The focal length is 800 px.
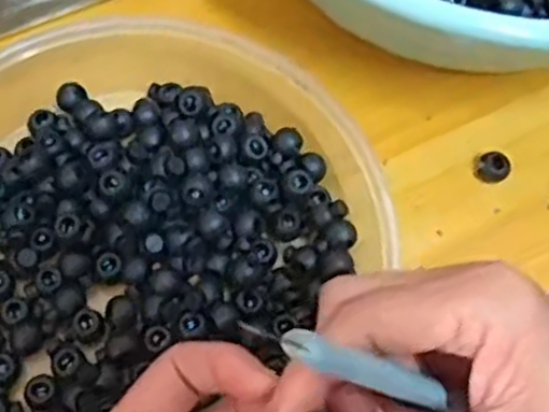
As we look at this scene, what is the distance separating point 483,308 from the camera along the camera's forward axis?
231 millimetres

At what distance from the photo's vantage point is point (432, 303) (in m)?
0.233

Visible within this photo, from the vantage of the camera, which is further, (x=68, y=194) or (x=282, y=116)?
(x=282, y=116)

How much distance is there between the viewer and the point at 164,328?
1.171ft

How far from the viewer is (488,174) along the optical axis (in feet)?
1.370

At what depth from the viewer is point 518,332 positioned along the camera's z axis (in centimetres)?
23.0

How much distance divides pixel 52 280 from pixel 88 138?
7.3 cm

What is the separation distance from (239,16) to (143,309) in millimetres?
187

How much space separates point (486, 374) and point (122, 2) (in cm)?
30.8

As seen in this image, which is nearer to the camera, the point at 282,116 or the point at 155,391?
the point at 155,391

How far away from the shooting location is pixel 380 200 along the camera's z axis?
1.204 ft

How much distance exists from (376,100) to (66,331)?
0.207 m

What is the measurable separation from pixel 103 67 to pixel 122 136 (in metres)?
0.073

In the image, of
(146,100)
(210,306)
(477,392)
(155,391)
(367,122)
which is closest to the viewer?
(477,392)

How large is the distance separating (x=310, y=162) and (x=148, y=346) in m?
0.118

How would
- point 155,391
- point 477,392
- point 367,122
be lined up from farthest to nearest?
point 367,122 > point 155,391 > point 477,392

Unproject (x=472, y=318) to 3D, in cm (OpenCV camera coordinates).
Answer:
(5.5, 3.1, 23.0)

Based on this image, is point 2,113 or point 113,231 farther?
point 2,113

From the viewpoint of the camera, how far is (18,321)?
351 mm

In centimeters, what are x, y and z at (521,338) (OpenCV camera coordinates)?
(6.8, 3.7, 23.0)

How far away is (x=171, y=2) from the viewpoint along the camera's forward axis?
0.449 metres

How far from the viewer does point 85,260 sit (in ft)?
1.188

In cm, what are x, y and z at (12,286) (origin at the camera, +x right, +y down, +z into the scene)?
(-12.0, 3.7, 36.0)
